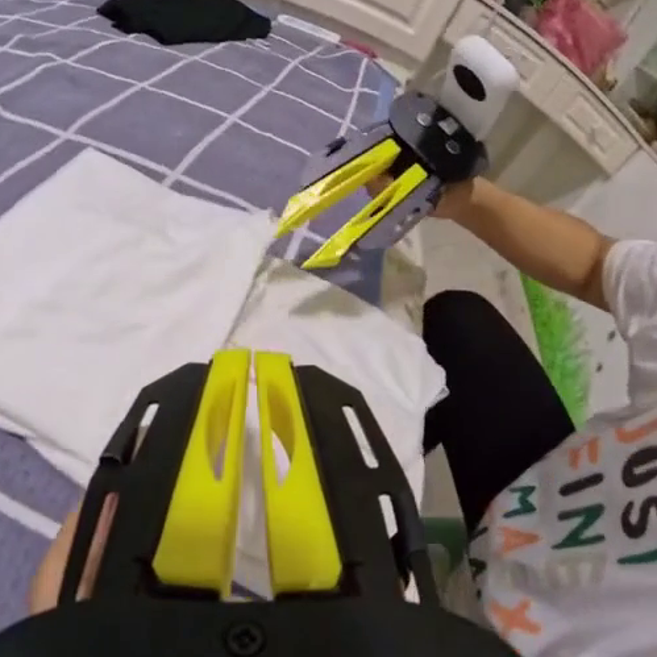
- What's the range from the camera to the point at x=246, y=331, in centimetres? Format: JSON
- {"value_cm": 35.9}
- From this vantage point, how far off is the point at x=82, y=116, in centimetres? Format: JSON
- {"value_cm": 43.1}
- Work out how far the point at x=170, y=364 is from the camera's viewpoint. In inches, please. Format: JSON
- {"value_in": 11.6}
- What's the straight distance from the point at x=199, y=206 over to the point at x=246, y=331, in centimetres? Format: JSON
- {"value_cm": 18.7}
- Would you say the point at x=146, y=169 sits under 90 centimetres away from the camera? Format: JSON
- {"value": true}
